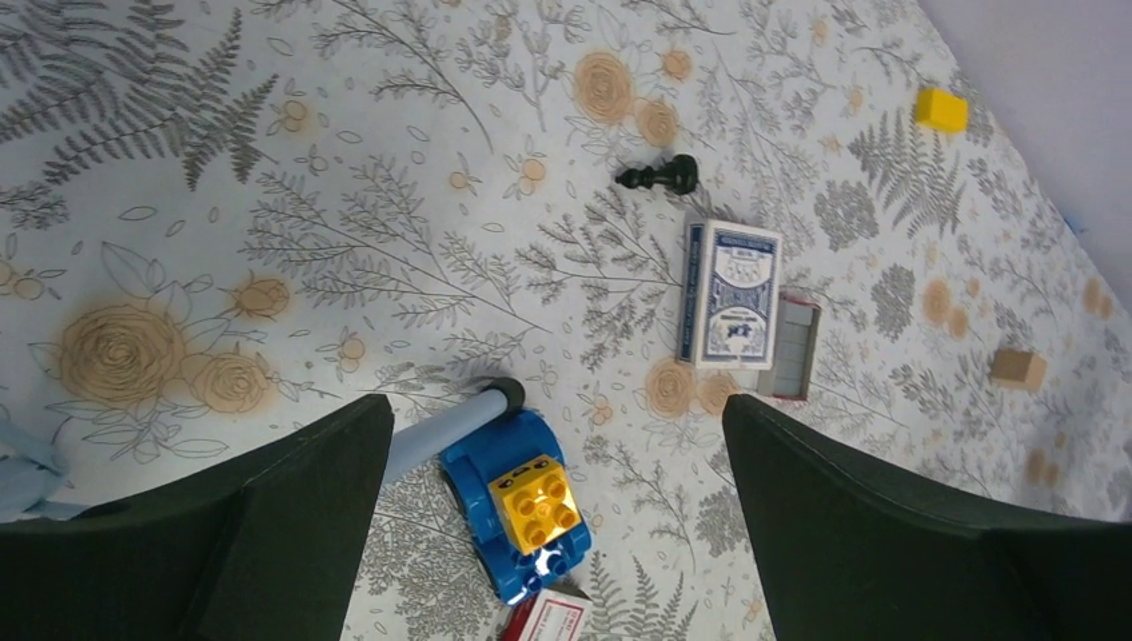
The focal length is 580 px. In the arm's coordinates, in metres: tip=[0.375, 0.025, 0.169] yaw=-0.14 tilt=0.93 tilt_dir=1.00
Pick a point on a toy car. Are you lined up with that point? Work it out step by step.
Toy car: at (501, 466)
Where the gripper would land, going straight down: (413, 349)
Error right in the picture ~ 0.033 m
Error up in the picture ~ -0.055 m
Picture right, in the arm's axes = (cos(yaw), sin(yaw)) = (cos(-0.14), sin(-0.14)) = (0.990, -0.140)
Picture up, in the arm's axes = (-sin(yaw), cos(yaw)) = (0.140, 0.990)
Move = error right * picture right + error up * picture up = 0.033 * (0.990, -0.140) + (-0.055) * (0.140, 0.990) = (0.025, -0.059) m
New position = tip + move = (0.375, 0.025) + (0.025, -0.059) = (0.400, -0.034) m
Length of the move = sqrt(0.025**2 + (-0.059)**2) = 0.064 m
Lined up (within 0.02 m)? 0.064 >= 0.02, so no
